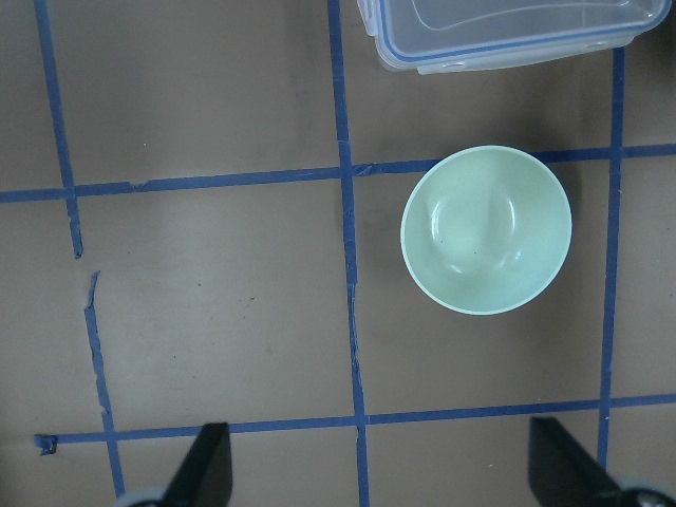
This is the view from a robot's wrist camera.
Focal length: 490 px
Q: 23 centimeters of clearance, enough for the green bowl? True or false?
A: True
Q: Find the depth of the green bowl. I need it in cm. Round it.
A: 44 centimeters
